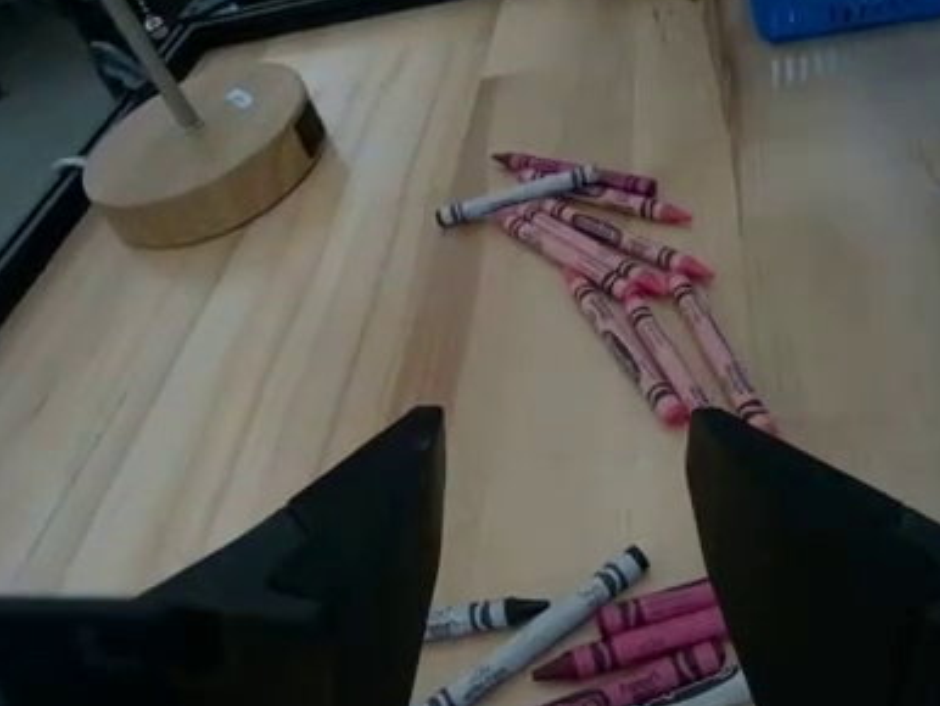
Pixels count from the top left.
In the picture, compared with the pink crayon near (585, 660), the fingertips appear higher.
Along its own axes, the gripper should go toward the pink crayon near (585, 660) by 1.3 centimetres to the right and 11.1 centimetres down.
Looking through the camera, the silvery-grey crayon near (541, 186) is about 36.8 centimetres away.
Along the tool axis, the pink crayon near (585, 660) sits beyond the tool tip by 7.6 centimetres.
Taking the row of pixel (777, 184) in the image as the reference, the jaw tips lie below it.
